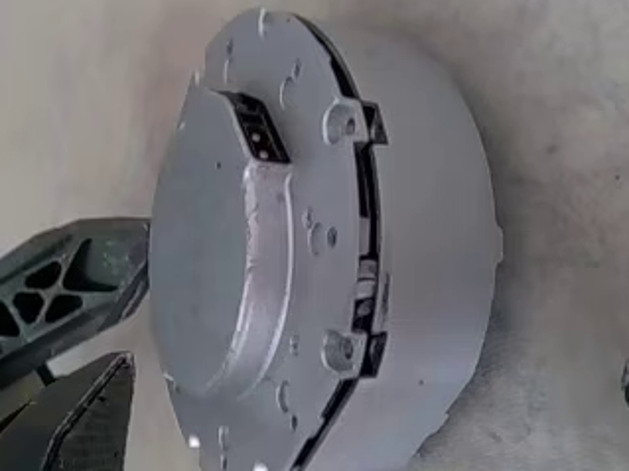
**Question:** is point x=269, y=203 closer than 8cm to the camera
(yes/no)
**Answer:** no

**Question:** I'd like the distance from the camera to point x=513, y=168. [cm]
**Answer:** roughly 13.1cm

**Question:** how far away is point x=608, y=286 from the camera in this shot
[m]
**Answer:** roughly 0.115m

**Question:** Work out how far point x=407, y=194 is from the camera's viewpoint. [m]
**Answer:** roughly 0.115m

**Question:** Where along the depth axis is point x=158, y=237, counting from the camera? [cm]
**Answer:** roughly 15.7cm

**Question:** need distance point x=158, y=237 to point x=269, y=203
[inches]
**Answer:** roughly 1.6in

